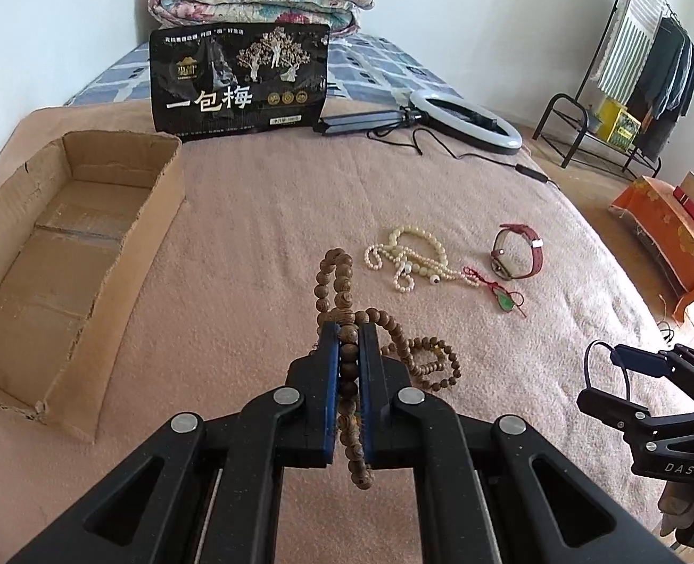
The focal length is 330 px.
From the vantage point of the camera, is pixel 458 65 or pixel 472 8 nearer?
pixel 472 8

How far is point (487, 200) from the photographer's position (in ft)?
1.334

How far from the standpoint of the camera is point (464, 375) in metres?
0.235

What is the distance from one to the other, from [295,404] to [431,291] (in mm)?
227

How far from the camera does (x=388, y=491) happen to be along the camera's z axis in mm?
173

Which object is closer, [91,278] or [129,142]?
[91,278]

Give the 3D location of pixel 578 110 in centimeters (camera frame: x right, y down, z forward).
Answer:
(142.8, -100.1, 143.0)

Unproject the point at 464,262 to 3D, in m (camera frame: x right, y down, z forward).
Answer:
(0.118, -0.018, 0.315)

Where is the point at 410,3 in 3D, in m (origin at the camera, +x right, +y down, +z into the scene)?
(0.314, -1.336, 1.144)

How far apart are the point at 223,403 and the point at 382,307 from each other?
0.141m

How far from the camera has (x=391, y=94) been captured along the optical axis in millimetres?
630

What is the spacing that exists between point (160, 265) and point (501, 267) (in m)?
0.326

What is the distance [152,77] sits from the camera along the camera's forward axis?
27.3 centimetres

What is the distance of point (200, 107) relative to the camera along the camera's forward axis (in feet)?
1.081

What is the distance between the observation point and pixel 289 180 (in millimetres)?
340

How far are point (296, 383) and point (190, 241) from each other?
0.220 metres

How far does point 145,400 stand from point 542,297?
0.368 m

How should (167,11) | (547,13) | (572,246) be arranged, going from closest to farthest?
(572,246) → (167,11) → (547,13)

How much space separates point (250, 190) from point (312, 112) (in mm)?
180

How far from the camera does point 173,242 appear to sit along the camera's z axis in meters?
0.255

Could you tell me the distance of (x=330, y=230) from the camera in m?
0.304

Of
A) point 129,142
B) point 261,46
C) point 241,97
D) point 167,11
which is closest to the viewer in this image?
point 129,142

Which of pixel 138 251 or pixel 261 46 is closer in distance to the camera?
pixel 138 251
